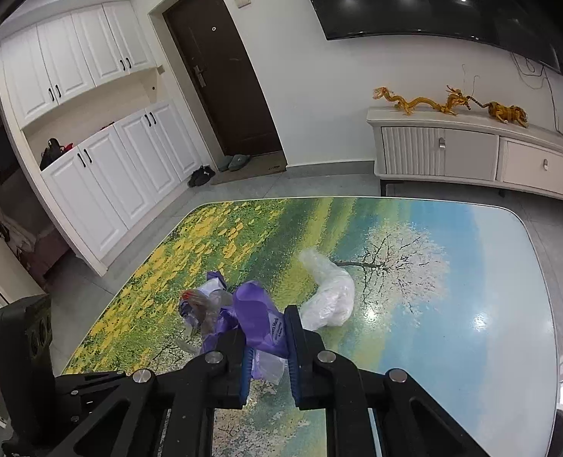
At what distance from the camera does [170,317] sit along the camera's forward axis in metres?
0.245

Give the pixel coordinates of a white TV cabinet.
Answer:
(463,155)

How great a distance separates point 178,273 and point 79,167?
5.478ft

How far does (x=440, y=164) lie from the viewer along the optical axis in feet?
2.806

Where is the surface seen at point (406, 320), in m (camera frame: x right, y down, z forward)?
(0.105, 0.073, 0.165)

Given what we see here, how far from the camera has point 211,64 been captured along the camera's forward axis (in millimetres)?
1791

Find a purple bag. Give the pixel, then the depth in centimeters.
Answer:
[257,319], 9.6 centimeters

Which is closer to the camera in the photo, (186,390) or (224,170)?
(186,390)

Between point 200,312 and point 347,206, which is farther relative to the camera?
point 347,206

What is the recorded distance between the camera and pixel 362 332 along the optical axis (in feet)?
0.560

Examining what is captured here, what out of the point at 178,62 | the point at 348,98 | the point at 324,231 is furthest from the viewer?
the point at 178,62

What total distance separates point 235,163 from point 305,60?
123.3 centimetres

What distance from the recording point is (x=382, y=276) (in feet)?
0.684

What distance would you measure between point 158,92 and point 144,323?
250.7 centimetres

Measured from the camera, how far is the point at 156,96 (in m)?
1.923

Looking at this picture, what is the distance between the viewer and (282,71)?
114.1 centimetres

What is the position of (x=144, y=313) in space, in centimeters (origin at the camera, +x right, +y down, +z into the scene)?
(-18.5, 11.2, 26.4)

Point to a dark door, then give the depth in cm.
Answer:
(223, 83), 189.6 cm

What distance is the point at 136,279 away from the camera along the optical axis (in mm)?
339

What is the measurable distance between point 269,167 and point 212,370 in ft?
6.256

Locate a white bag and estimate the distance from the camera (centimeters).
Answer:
(330, 293), 17.4 centimeters
